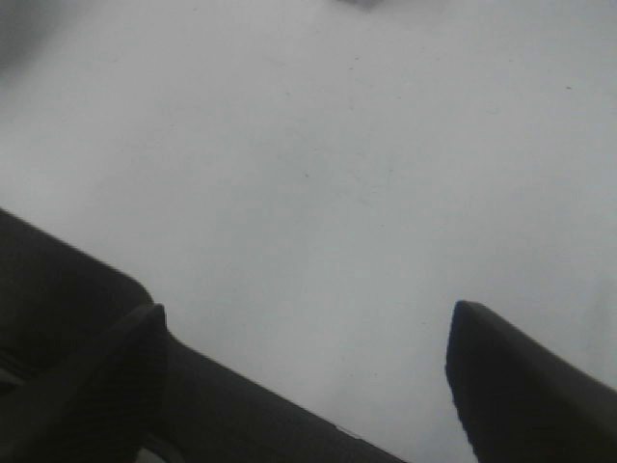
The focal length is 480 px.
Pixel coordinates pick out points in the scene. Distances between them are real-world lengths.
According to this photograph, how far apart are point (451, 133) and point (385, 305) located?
6.74 inches

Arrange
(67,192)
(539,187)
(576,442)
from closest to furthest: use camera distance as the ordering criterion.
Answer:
(576,442)
(67,192)
(539,187)

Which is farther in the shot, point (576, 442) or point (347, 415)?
point (347, 415)

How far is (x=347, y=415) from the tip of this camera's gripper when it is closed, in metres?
0.259

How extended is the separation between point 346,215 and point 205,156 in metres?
0.129

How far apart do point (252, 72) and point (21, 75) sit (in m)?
0.197

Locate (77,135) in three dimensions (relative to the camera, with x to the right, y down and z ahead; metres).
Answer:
(-0.192, -0.064, 0.405)

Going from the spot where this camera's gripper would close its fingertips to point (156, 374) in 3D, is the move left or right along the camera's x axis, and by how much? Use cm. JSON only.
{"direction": "left", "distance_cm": 3.5}

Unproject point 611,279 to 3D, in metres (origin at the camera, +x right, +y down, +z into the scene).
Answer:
(0.254, 0.056, 0.408)

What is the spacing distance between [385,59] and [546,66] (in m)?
0.161

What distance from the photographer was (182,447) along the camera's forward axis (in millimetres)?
333

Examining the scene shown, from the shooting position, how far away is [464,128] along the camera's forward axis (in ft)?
1.449

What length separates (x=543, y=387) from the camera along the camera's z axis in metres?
0.080

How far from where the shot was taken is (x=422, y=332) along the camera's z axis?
0.376m

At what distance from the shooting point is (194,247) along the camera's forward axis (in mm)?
383

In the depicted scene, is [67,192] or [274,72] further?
[274,72]

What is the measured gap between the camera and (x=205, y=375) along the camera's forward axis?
0.351 m

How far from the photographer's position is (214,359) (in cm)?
35.6

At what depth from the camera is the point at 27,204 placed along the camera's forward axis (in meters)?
0.382

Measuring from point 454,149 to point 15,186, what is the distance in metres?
0.368

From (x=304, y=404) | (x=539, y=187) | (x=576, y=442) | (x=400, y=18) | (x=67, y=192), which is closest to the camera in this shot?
(x=576, y=442)

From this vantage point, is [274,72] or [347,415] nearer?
[347,415]

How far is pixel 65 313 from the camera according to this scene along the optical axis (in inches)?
14.13

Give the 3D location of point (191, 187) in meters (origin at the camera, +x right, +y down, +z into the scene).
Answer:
(-0.097, -0.021, 0.398)

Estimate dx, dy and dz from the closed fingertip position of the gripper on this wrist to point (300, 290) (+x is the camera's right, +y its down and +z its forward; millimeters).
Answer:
(-7, 30, 258)

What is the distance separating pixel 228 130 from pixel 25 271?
0.629ft

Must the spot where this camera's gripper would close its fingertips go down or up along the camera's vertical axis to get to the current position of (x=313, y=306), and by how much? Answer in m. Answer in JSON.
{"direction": "down", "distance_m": 0.042}
